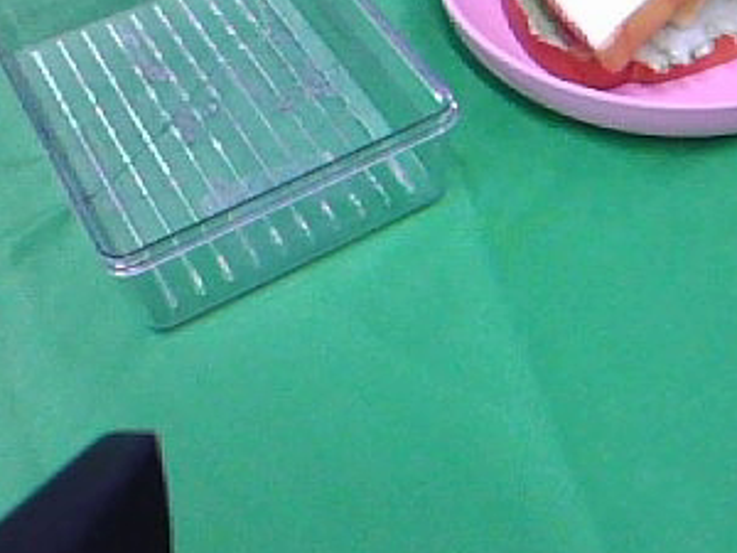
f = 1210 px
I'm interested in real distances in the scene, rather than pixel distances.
The segment joining the spot at pixel (364, 345) and the spot at pixel (114, 318) has a length of 4 inches.
In camera coordinates, the spot at pixel (610, 480) has a depth of 15 inches.
From where the picture was taken, the spot at pixel (694, 296) is about 17 inches away.
The distance from the camera to the spot at pixel (696, 288) is 17 inches.
The spot at pixel (694, 296) and the spot at pixel (413, 337) sit about 4 inches from each other.
The scene depth at the spot at pixel (413, 337) is 17 inches.
Seen from the camera, the spot at pixel (114, 318) lies at a depth of 18 inches.
